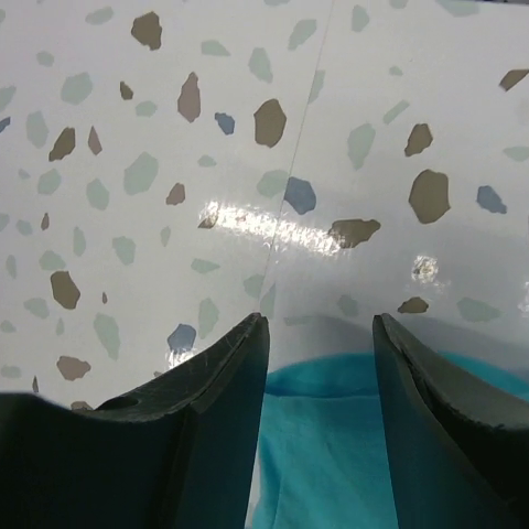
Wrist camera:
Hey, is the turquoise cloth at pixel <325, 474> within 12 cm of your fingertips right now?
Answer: yes
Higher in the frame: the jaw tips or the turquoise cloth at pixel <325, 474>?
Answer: the jaw tips
